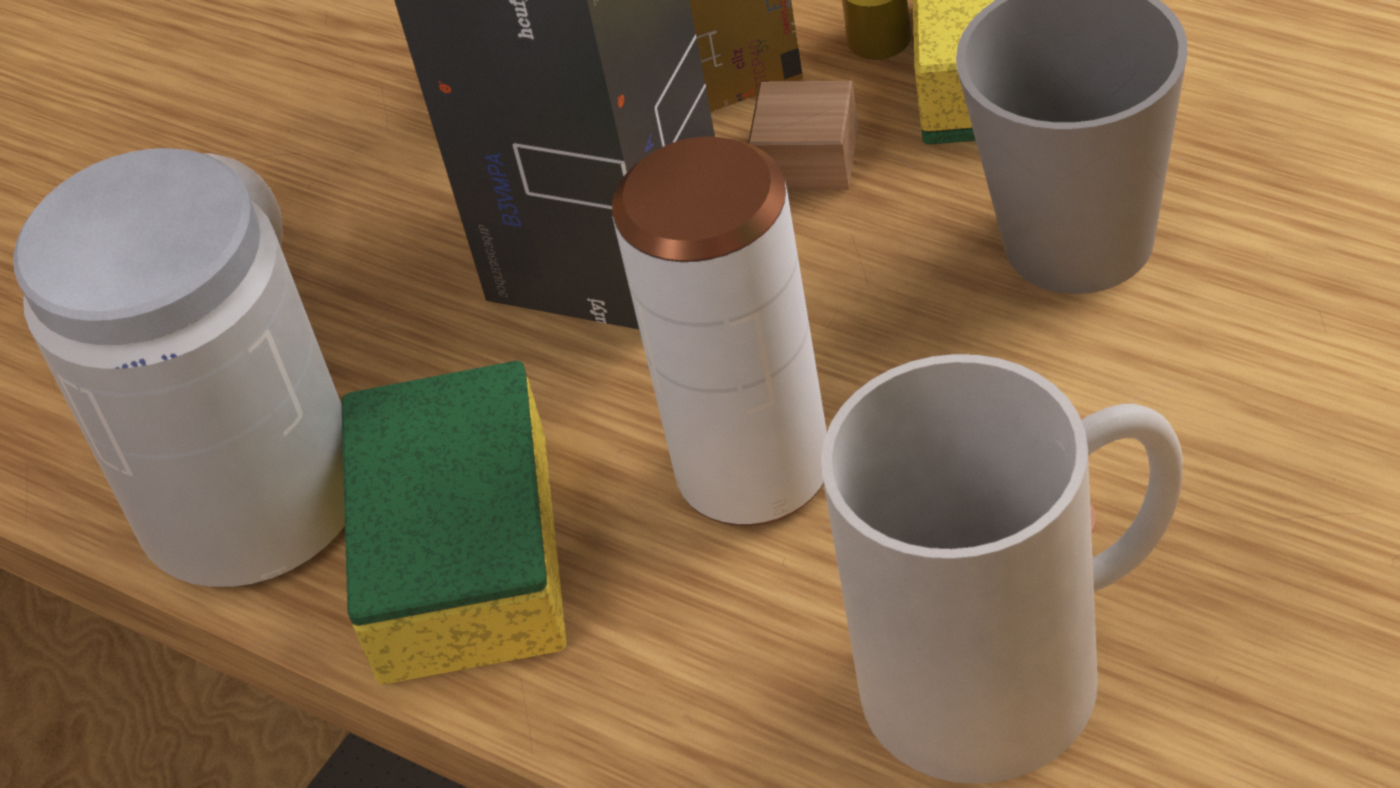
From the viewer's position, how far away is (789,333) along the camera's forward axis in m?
0.752

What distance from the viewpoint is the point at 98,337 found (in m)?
0.732

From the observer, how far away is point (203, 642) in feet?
2.712

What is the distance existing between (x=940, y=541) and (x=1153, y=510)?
0.068 meters

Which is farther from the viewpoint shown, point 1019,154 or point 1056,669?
point 1019,154

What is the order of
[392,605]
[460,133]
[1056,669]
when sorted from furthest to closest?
[460,133] > [392,605] > [1056,669]

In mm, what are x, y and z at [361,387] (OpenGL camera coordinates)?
(-123, 2, -880)

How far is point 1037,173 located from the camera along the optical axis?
808mm

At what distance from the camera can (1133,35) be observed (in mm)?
835

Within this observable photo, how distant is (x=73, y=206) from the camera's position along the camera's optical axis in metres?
0.759

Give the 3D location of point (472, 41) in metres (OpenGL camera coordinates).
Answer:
(-0.075, 0.116, -0.794)

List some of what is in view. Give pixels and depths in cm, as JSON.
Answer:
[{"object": "cap", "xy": [877, 27], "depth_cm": 94.5}, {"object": "cup", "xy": [1074, 173], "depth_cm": 80.4}]

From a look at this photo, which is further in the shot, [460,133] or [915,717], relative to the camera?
[460,133]

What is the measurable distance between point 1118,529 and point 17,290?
438mm

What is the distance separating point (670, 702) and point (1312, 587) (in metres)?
0.205

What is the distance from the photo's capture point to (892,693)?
713 millimetres

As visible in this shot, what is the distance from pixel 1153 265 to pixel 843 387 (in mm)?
121

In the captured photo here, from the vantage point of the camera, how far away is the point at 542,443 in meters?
0.835
